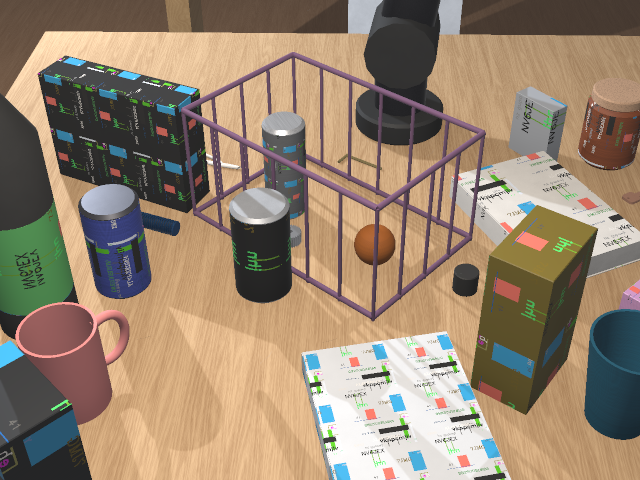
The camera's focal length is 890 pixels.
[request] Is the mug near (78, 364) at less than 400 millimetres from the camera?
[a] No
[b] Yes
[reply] [a]
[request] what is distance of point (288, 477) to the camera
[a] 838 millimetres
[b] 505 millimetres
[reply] [a]
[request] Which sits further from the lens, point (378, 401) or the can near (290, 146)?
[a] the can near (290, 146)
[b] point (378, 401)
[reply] [a]
